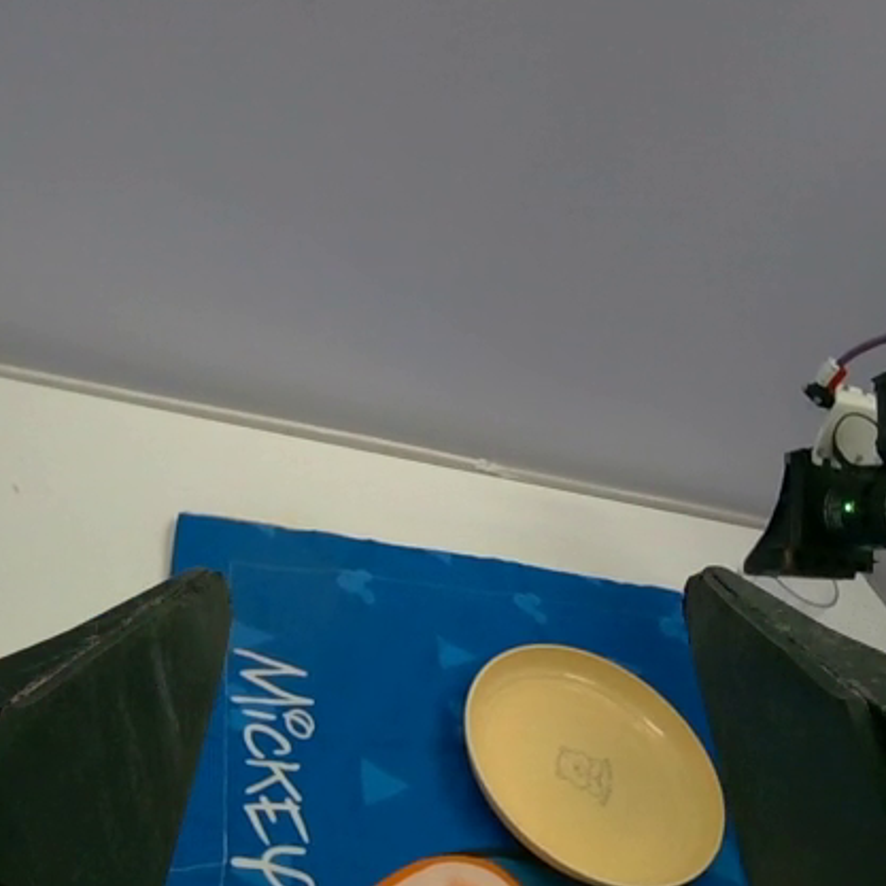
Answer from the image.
the blue placemat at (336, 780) left-right offset from the gripper axis (millimetres; use signs: + is right) = -88
forward reach from fingertips to the blue placemat (millimetres) = 100
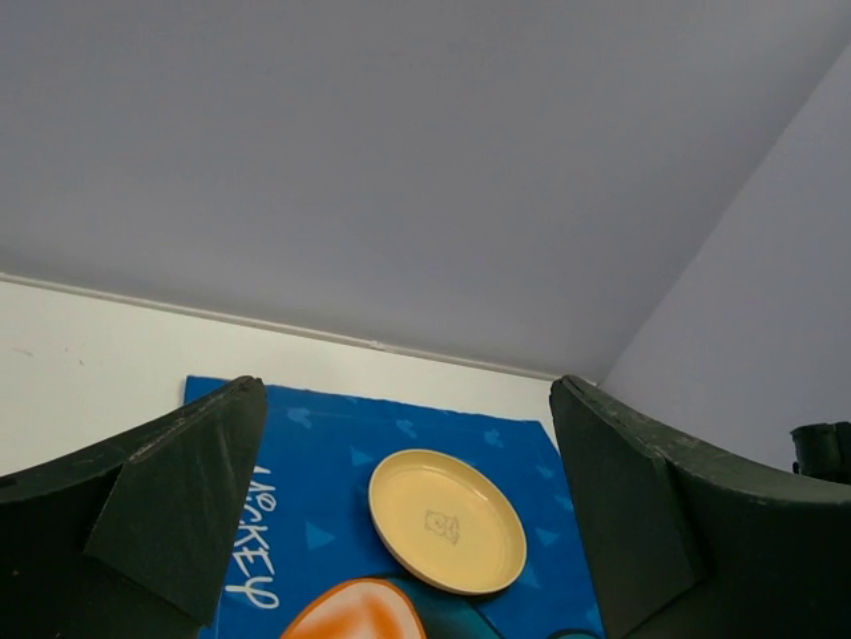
the blue placemat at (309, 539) left-right offset from the gripper axis (millimetres; count right as positive) = -114
forward reach from fingertips to the blue placemat (millimetres) = 80
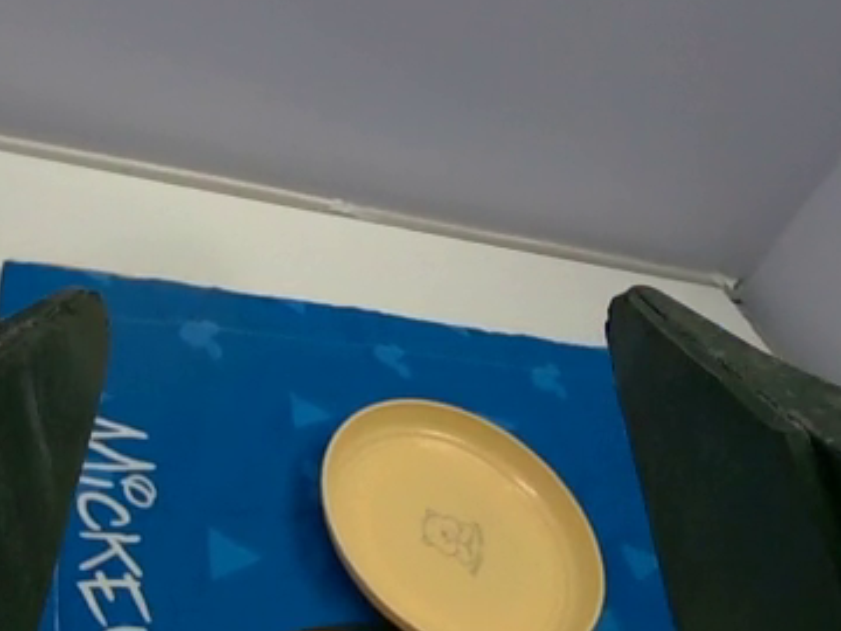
the blue placemat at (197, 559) left-right offset from the gripper axis (millimetres; use signs: + is right) = -104
forward reach from fingertips to the blue placemat (millimetres) = 82
